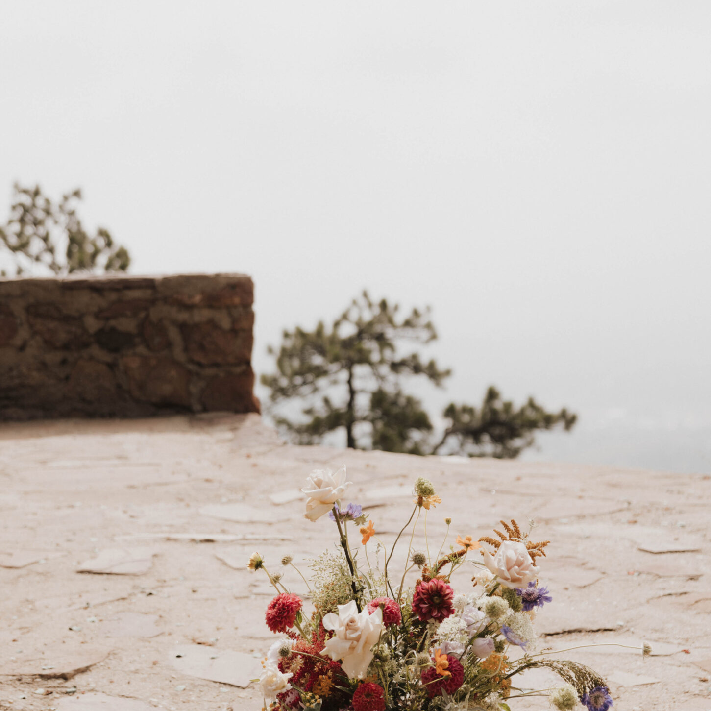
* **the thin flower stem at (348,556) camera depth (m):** 1.7
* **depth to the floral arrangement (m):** 1.7
